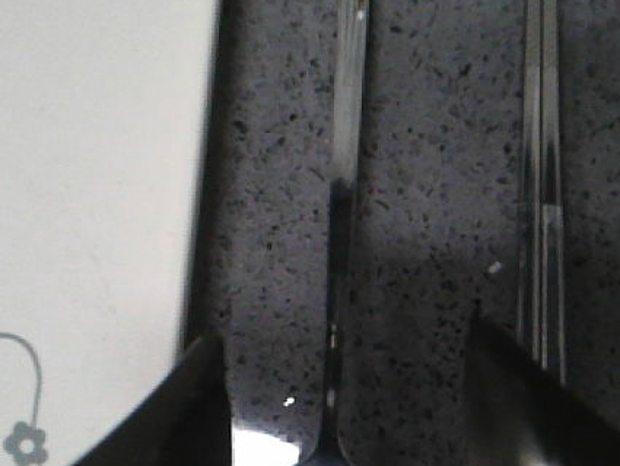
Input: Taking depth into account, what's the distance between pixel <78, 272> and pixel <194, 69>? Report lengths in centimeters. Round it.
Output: 6 centimeters
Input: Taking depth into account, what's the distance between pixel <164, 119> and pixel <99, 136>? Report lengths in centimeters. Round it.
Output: 2 centimeters
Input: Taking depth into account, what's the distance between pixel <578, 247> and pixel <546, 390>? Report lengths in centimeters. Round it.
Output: 10 centimeters
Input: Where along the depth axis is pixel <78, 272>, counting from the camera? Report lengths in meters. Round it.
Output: 0.19 meters
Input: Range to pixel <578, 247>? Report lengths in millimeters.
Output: 177 millimeters
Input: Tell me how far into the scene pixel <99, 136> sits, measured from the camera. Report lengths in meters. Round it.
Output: 0.20 meters
